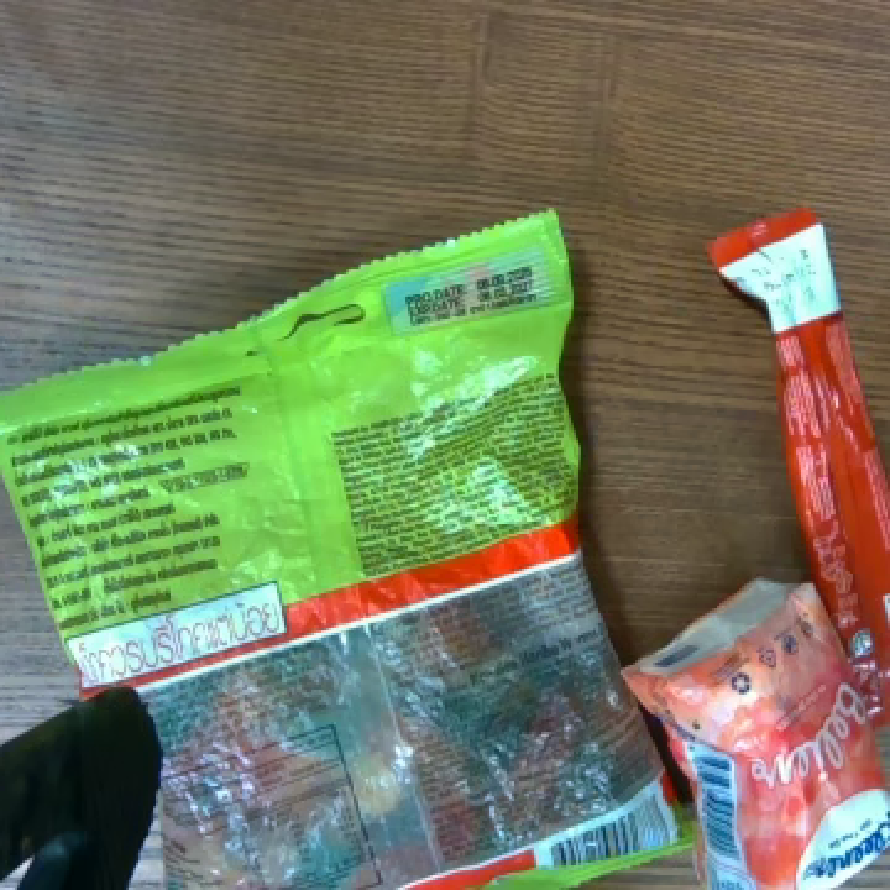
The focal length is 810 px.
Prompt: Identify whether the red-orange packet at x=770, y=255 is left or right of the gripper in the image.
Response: right

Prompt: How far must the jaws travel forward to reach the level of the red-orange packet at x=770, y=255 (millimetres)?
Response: 151 millimetres

